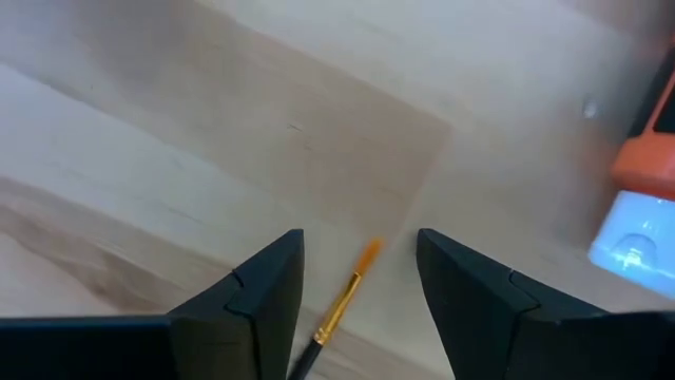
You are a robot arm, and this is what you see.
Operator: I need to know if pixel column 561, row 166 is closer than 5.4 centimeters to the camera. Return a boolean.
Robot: False
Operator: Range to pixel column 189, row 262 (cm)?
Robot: Somewhere near 11.7 centimeters.
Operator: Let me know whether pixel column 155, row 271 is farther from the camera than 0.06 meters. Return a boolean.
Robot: True
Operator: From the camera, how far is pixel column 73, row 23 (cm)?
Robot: Approximately 10.8 centimeters.
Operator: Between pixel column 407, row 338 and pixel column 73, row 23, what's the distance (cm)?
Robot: I get 14.9 centimeters.
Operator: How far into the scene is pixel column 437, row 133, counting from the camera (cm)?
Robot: The camera is 10.4 centimeters from pixel column 437, row 133.
